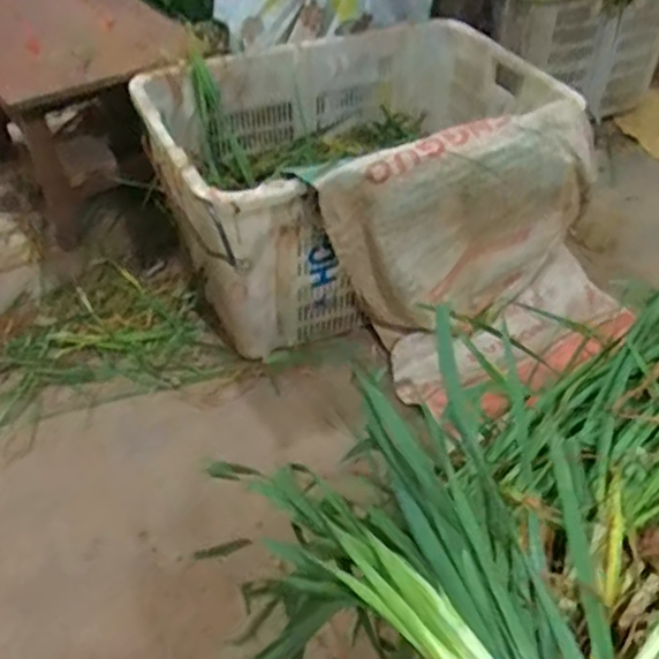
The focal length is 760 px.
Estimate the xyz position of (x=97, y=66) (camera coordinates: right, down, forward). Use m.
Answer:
(-0.469, -0.532, 1.526)

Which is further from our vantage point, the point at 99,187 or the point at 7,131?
the point at 7,131

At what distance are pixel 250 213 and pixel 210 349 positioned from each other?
1.177 feet

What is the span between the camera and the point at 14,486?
3.856 ft

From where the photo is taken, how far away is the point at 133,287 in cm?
154.7

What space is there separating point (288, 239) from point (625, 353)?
666 mm

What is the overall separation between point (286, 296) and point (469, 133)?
398mm

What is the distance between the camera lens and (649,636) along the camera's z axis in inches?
16.27

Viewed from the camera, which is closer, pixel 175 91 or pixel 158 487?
pixel 158 487

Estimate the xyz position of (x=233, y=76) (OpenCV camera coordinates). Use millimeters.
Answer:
(-194, -510, 1523)

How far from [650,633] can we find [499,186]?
92.5 centimetres

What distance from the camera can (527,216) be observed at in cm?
134.2

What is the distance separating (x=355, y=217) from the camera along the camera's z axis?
114.7 cm

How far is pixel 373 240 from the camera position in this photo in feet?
3.896

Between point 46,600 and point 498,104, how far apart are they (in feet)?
3.975

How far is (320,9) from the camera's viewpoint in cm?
157.1

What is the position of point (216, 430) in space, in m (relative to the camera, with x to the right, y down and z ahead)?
(-0.185, 0.164, 1.230)

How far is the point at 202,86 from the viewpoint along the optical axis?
1497 millimetres

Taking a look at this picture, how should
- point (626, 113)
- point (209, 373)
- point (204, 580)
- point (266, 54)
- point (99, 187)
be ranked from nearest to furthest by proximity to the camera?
1. point (204, 580)
2. point (209, 373)
3. point (266, 54)
4. point (99, 187)
5. point (626, 113)

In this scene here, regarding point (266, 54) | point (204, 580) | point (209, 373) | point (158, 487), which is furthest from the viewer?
point (266, 54)

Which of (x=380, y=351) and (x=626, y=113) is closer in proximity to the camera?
(x=380, y=351)

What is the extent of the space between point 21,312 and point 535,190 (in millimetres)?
1031

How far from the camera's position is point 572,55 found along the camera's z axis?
186.9 cm
